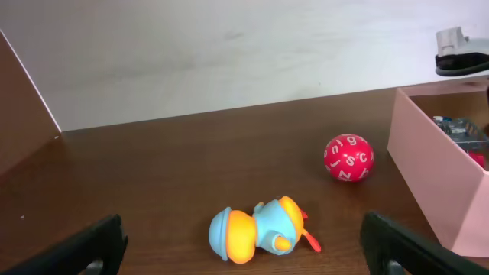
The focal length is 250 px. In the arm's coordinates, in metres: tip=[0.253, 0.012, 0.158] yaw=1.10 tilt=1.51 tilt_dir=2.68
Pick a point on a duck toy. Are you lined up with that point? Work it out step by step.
Duck toy: at (270, 230)
Spot straight below the gripper: below the image
Error right in the image ≈ 0.006 m
Error up in the image ≈ 0.104 m
Image right, in the arm's axes = (cos(yaw), sin(yaw)) = (cos(1.10), sin(1.10)) = (0.454, 0.891)
Image up, in the arm's axes = (-sin(yaw), cos(yaw)) = (-0.891, 0.454)
Move = error right × image right + error up × image up = 0.006 × (0.454, 0.891) + 0.104 × (-0.891, 0.454) = (-0.090, 0.053) m
New position = tip + move = (0.253, 0.012) + (-0.090, 0.053) = (0.163, 0.065) m
Distance to move = √((-0.090)² + 0.053²) = 0.104 m
Lined up (within 0.02 m)? 0.104 ≥ 0.02, so no
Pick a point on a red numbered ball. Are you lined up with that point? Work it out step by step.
Red numbered ball: at (348, 152)
Spot straight below the gripper: below the image
Error right in the image ≈ 0.118 m
Error up in the image ≈ 0.201 m
Image right, in the arm's axes = (cos(yaw), sin(yaw)) = (cos(1.10), sin(1.10)) = (0.454, 0.891)
Image up, in the arm's axes = (-sin(yaw), cos(yaw)) = (-0.891, 0.454)
Move = error right × image right + error up × image up = 0.118 × (0.454, 0.891) + 0.201 × (-0.891, 0.454) = (-0.126, 0.196) m
New position = tip + move = (0.253, 0.012) + (-0.126, 0.196) = (0.127, 0.208) m
Distance to move = √((-0.126)² + 0.196²) = 0.233 m
Lined up (within 0.02 m)? 0.233 ≥ 0.02, so no
